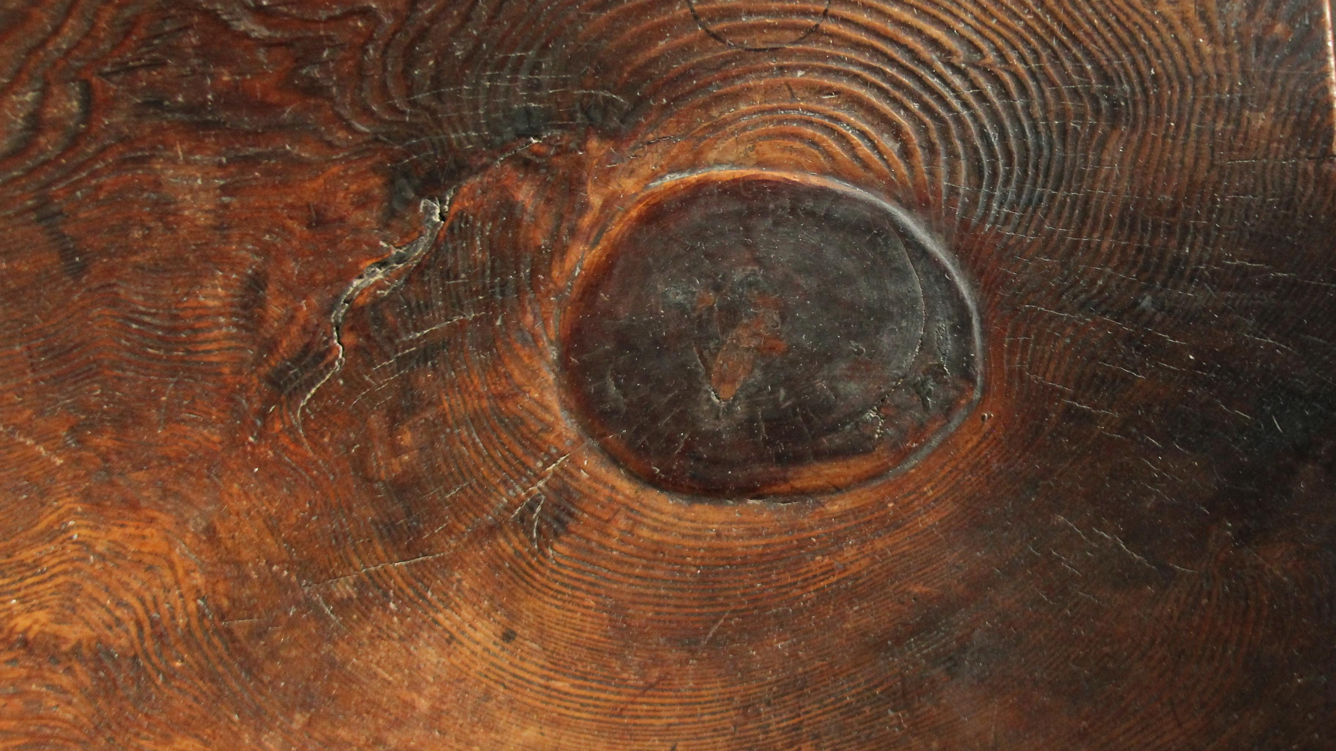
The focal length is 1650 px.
The physical width of the large wood knot at x=770, y=337 comes out to 16 centimeters.
